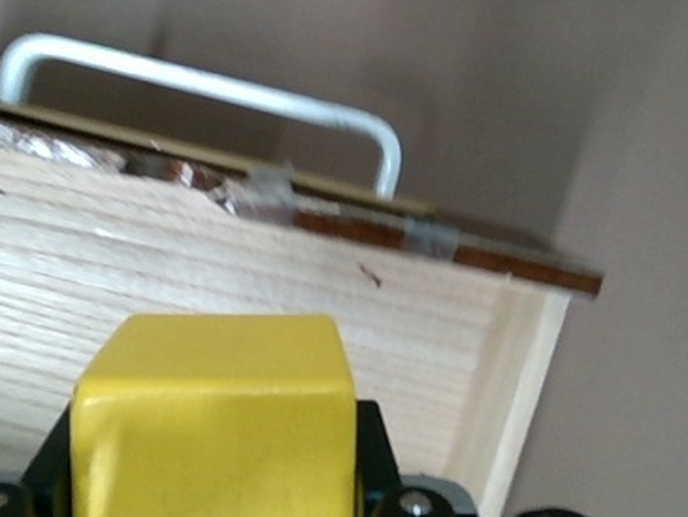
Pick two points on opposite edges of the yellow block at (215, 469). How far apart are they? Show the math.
Physical size ≈ 5.0 cm
Edge pixels: (72, 469), (353, 469)
Apparent size = 353 − 72 = 281 px
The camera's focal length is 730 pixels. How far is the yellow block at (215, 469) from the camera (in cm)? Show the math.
Depth = focal length × physical size / apparent size = 730 × 5.0 / 281 = 13.0 cm
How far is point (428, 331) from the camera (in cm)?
34.6
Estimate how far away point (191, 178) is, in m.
0.28
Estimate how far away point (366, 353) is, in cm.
34.8
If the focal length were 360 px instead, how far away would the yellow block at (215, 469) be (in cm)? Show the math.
Depth = focal length × physical size / apparent size = 360 × 5.0 / 281 = 6.4 cm
